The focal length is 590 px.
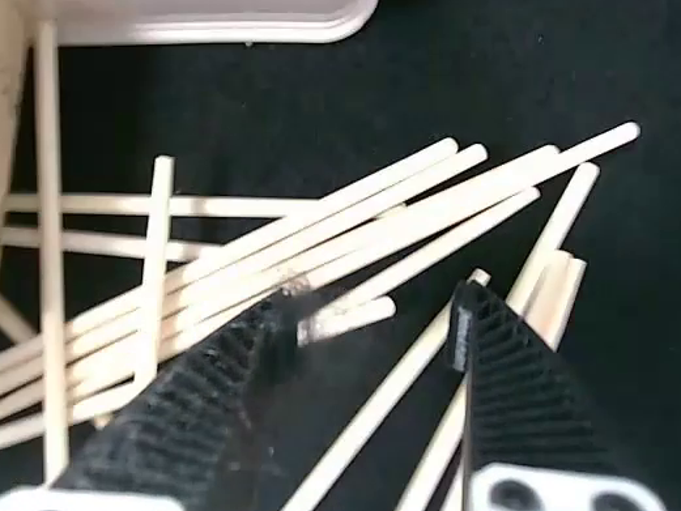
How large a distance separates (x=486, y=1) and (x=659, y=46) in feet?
0.182

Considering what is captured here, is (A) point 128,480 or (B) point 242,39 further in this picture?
(B) point 242,39

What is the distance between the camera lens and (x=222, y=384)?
0.349 ft

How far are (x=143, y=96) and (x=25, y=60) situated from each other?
3.7cm

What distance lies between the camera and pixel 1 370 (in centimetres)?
18.8

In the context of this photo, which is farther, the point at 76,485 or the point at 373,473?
the point at 373,473

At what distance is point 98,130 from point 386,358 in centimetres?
11.7

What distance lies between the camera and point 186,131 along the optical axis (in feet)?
0.617

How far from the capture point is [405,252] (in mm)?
185

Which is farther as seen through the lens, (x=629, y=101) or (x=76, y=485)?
(x=629, y=101)

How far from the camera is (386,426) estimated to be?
187 mm

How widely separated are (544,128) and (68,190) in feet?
0.499

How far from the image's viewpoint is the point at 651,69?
184mm

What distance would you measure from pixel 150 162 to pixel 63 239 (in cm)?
3.6

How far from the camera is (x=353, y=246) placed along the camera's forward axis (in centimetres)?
18.2

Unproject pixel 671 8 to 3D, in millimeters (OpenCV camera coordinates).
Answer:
(104, -78, 184)

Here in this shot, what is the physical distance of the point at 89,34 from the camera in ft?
0.608

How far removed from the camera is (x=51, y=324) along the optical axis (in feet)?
0.591

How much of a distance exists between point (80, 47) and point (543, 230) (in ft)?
0.518

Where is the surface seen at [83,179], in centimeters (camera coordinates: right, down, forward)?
(-8.2, -2.4, 18.9)

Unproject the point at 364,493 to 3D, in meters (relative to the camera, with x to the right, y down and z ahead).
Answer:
(0.007, 0.073, 0.187)
